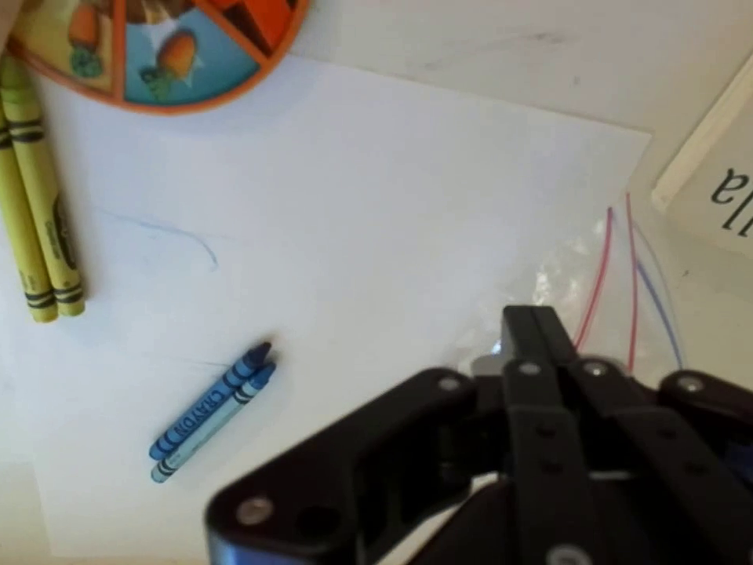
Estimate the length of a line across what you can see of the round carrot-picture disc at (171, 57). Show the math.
Physical span ≈ 7.2 cm
Endpoints: (20, 57), (281, 57)
Apparent span = 281 − 20 = 261 px
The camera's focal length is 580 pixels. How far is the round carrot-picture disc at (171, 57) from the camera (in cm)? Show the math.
Distance from the camera = focal length × physical span / apparent span = 580 × 7.2 / 261 = 16.0 cm
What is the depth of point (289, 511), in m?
0.085
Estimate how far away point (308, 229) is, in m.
0.206
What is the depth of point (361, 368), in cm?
24.8
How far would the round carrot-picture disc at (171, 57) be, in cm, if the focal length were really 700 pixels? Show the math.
Distance from the camera = focal length × physical span / apparent span = 700 × 7.2 / 261 = 19.3 cm
